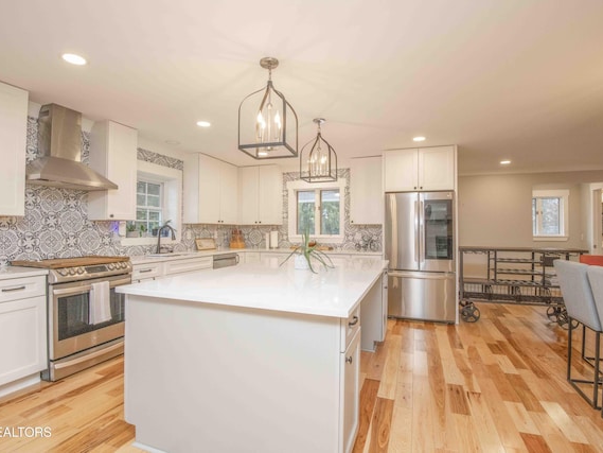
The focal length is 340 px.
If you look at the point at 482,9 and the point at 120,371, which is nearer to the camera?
the point at 482,9

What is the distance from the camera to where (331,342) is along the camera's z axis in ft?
4.83

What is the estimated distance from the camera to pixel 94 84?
8.20ft

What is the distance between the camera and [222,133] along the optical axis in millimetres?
3814

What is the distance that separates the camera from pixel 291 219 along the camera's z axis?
579 centimetres

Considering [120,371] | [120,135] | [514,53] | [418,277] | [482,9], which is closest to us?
[482,9]

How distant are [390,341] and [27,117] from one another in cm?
395

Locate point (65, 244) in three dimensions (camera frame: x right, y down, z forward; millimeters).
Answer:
(-2272, 173, 3177)

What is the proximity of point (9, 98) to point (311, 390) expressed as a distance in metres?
3.00

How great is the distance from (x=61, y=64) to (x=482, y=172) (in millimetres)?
6599

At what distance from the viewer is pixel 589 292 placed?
2335 mm

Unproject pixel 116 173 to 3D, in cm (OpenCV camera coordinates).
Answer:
(-190, -54, 340)

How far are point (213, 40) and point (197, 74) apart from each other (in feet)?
1.59

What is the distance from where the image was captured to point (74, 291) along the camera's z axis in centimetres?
268

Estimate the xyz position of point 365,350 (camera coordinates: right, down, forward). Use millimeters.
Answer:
(624, 1223, 3325)

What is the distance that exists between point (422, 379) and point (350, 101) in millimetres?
2357

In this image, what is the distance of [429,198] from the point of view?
4.40 m

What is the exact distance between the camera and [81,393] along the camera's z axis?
2.41 metres

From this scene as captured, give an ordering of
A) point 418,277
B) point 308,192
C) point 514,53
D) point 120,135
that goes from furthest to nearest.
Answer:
1. point 308,192
2. point 418,277
3. point 120,135
4. point 514,53

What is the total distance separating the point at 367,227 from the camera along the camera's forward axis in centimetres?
536

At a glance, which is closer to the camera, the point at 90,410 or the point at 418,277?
the point at 90,410

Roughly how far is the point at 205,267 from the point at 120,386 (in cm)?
200

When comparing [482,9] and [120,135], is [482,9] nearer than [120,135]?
Yes
